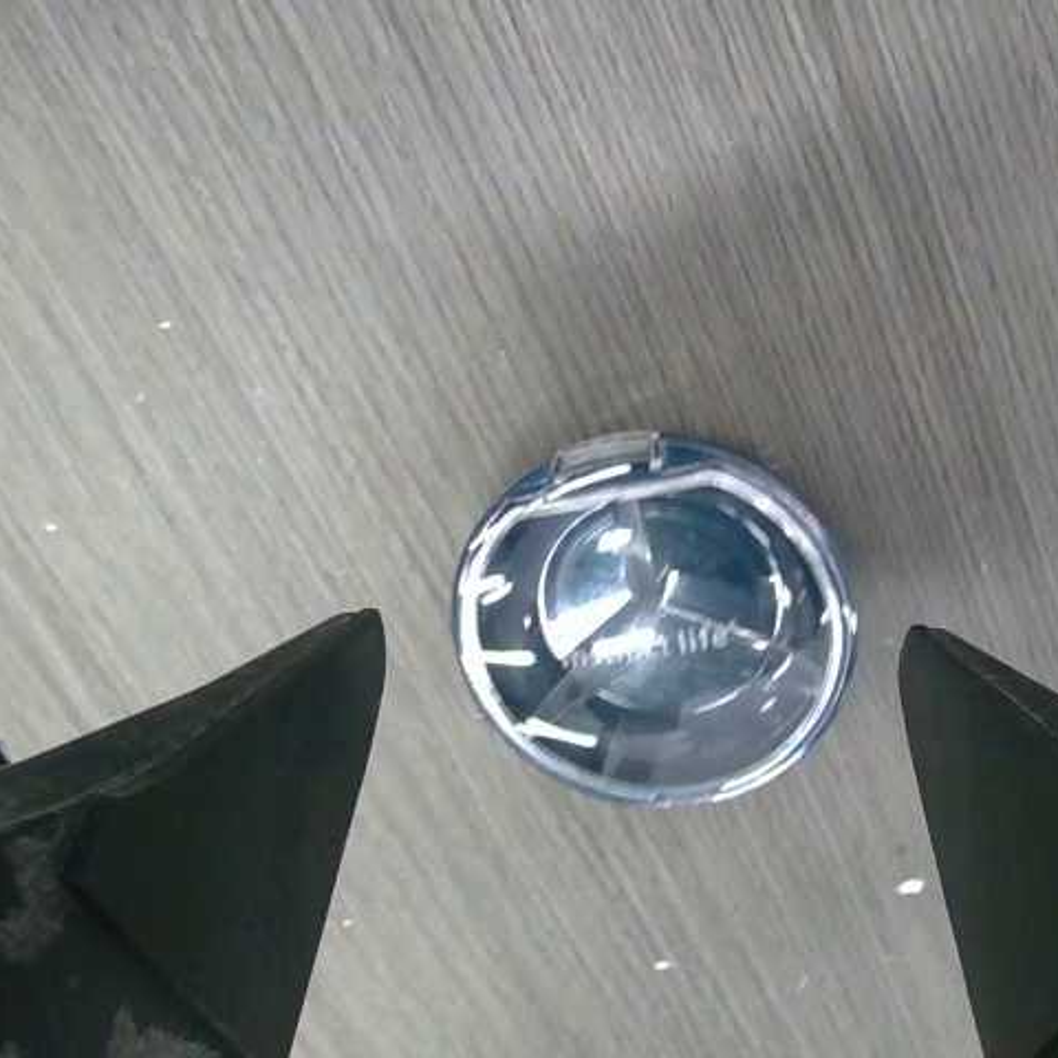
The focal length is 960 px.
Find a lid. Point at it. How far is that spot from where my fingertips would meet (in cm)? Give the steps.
Where the fingertips would meet: at (631, 640), depth ~ 14.9 cm
Lid: at (655, 611), depth ~ 17.0 cm
Forward = object depth - fingertip depth = 17.0 - 14.9 = 2.1 cm
Right of the fingertips ~ 0.4 cm
Down from the fingertips ~ -0.3 cm
Total distance = sqrt(forward**2 + right**2 + down**2) = sqrt(2.1**2 + 0.4**2 + (-0.3)**2) = 2.2 cm
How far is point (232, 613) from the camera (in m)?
0.205
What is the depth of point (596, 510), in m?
0.166
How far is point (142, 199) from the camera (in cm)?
17.5
